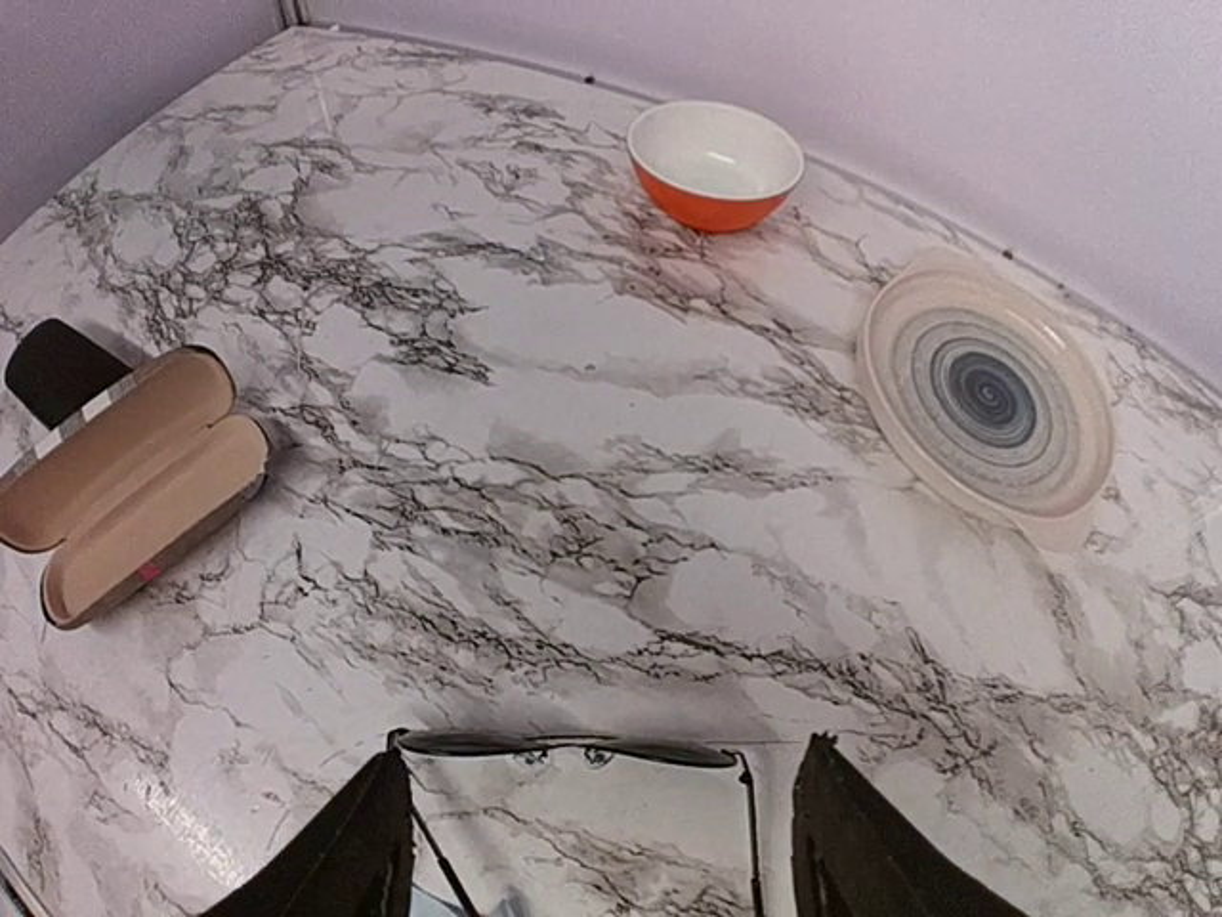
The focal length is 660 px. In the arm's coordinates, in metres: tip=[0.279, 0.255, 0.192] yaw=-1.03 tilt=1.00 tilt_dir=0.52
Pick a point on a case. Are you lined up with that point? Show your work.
Case: at (149, 467)
Spot straight below the gripper: (584, 805)
Error right in the image ≈ -0.237 m
Error up in the image ≈ 0.148 m
Image right, in the arm's axes = (cos(yaw), sin(yaw)) = (cos(-1.03), sin(-1.03)) = (0.515, -0.857)
Image up, in the arm's axes = (-sin(yaw), cos(yaw)) = (0.857, 0.515)
Move = error right × image right + error up × image up = -0.237 × (0.515, -0.857) + 0.148 × (0.857, 0.515) = (0.005, 0.279) m
New position = tip + move = (0.279, 0.255) + (0.005, 0.279) = (0.284, 0.534) m
Length of the move = √(0.005² + 0.279²) = 0.279 m
Lined up (within 0.02 m)? 0.279 ≥ 0.02, so no
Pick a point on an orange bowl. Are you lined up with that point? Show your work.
Orange bowl: at (715, 163)
Spot straight below the gripper: (584, 805)
Error right in the image ≈ 0.091 m
Error up in the image ≈ 0.397 m
Image right, in the arm's axes = (cos(yaw), sin(yaw)) = (cos(-1.03), sin(-1.03)) = (0.515, -0.857)
Image up, in the arm's axes = (-sin(yaw), cos(yaw)) = (0.857, 0.515)
Move = error right × image right + error up × image up = 0.091 × (0.515, -0.857) + 0.397 × (0.857, 0.515) = (0.387, 0.126) m
New position = tip + move = (0.279, 0.255) + (0.387, 0.126) = (0.666, 0.381) m
Length of the move = √(0.387² + 0.126²) = 0.407 m
Lined up (within 0.02 m)? 0.407 ≥ 0.02, so no
